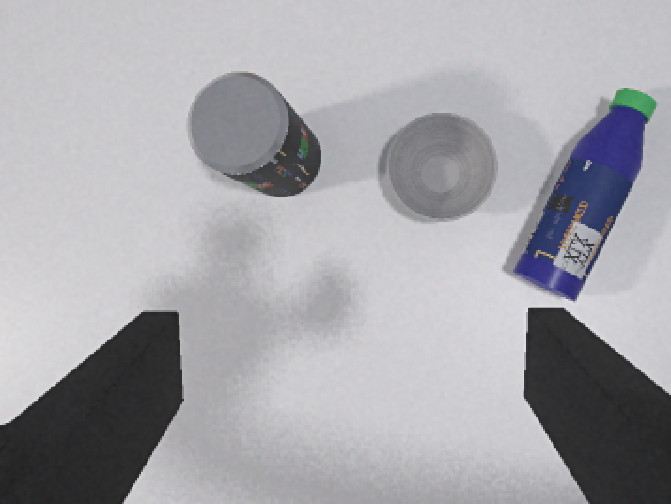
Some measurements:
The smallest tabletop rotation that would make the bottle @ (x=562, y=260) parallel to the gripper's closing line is 62°.
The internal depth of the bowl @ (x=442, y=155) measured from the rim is 3.3 cm.
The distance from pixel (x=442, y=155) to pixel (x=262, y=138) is 16.5 cm.
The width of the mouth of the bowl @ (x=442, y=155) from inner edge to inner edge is 7.8 cm.
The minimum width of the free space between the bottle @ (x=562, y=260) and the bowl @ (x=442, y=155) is 4.1 cm.
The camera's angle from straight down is 9°.
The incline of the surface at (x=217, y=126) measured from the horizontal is 0°.
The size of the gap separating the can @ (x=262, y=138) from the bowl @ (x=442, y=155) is 5.6 cm.
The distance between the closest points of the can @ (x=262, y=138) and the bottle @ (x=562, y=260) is 17.1 cm.
